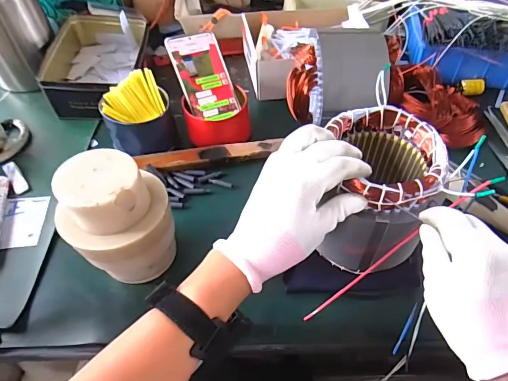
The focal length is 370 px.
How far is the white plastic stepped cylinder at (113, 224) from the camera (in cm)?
41.9
